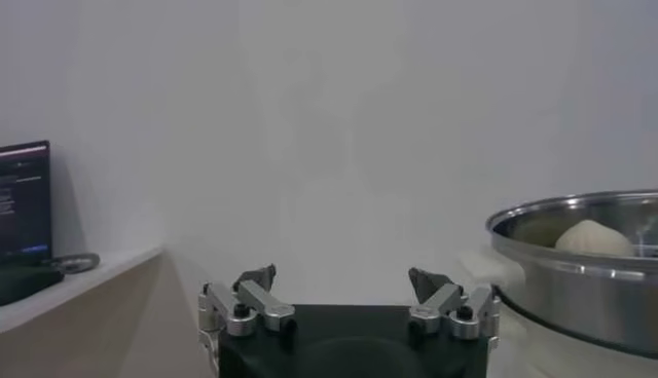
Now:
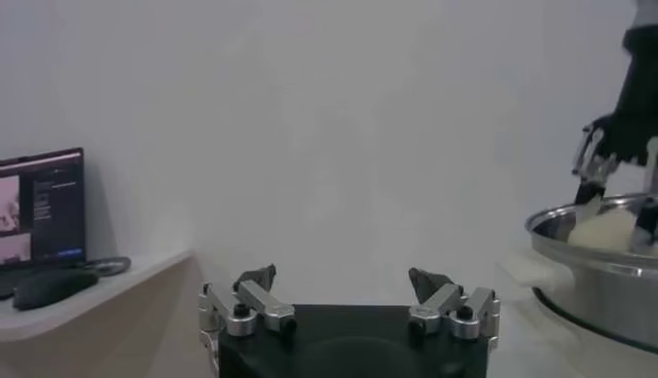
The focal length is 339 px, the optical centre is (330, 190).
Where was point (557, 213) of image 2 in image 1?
[516, 212]
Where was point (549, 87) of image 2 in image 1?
[516, 91]
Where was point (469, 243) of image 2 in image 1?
[438, 240]
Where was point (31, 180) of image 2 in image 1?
out of view
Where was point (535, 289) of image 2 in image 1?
[493, 286]
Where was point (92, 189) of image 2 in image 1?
[59, 184]
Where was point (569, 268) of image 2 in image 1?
[520, 266]
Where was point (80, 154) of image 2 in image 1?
[46, 147]
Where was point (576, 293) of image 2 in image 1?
[526, 289]
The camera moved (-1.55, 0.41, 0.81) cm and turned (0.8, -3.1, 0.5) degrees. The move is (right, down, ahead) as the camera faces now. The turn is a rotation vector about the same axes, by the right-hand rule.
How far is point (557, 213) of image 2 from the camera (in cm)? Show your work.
In image 1: (516, 212)
Lens distortion: small
With the camera's turn undone = (516, 212) rotated by (-0.8, 3.1, -0.5) degrees = (541, 216)
Parallax in x = 541 - 557 = -16 px
Pixels from centre = 541 - 330 = 211 px
Depth = (focal length * move right - pixels from centre * move ahead) / parallax = (339 * (-1.55) - 211 * 0.81) / (-16) = (-525.45 - 170.91) / (-16) = -696.36 / (-16) = 43.5 cm
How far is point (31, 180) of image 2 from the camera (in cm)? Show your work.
In image 1: out of view, so can't triangulate
Depth ≈ 74.1 cm
